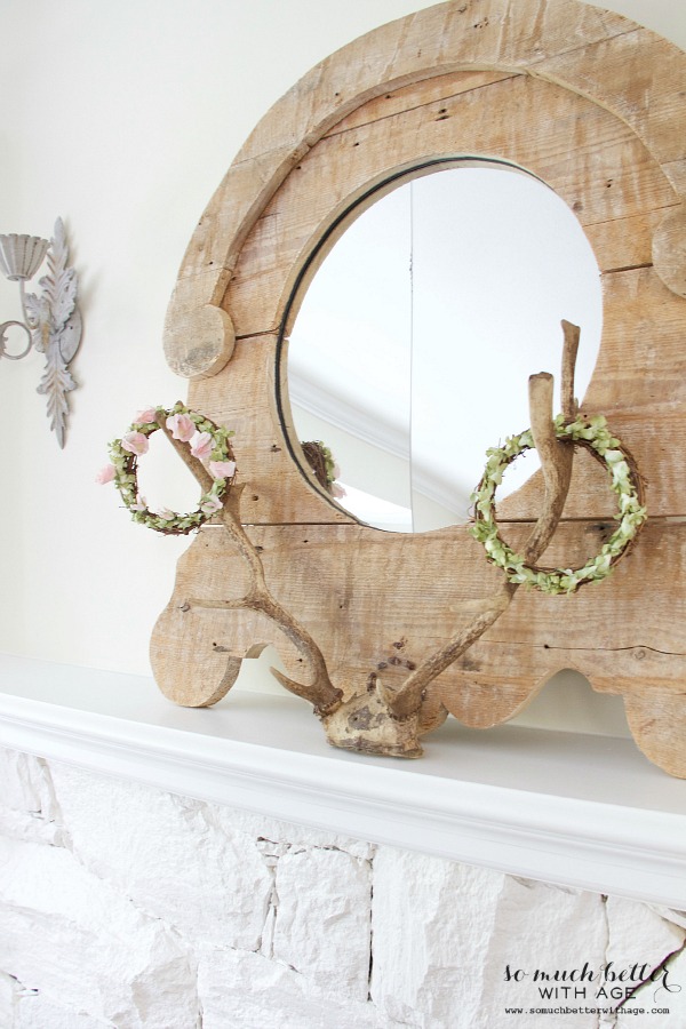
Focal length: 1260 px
What's the range from the camera to the mirror glass at (439, 338) (m)? Use a full sentence.
=> The mirror glass at (439, 338) sits 1.38 meters from the camera.
Which lies at a shorter distance from the camera: the spot at pixel (126, 180) or the antler at (536, 537)? Use a full sentence.
=> Comparing how far the spot at pixel (126, 180) and the antler at (536, 537) are from the camera, the nearer is the antler at (536, 537).
Depth-wise, the green floral wreath at (619, 484) or the spot at pixel (459, 396): which comes first? Use a full sentence.
=> For the green floral wreath at (619, 484) versus the spot at pixel (459, 396), closer to the camera is the green floral wreath at (619, 484).
Guess how far the deer antler rack at (377, 702) is from the lens. (Unit: m) Use a full sentence.
=> The scene depth at the deer antler rack at (377, 702) is 1.27 meters.
